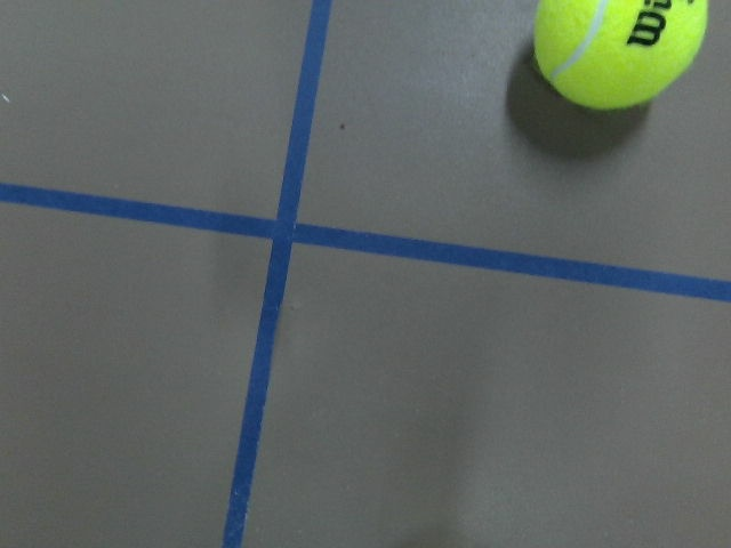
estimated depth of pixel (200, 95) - 10.8 in
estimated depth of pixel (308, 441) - 10.4 in
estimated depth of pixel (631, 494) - 9.9 in
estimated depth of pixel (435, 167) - 10.4 in
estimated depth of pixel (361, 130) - 10.5 in
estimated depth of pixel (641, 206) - 10.1 in
